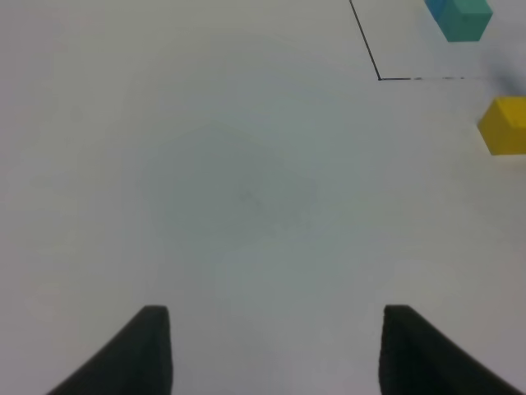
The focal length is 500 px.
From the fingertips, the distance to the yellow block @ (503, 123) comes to 16.6 inches.
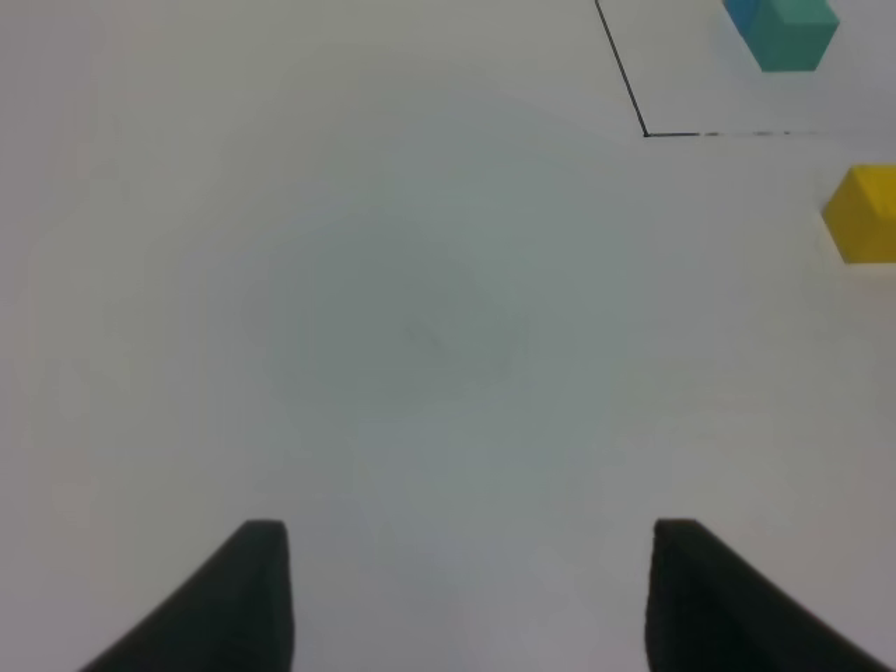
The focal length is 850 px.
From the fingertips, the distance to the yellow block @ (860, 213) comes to 16.6 inches.
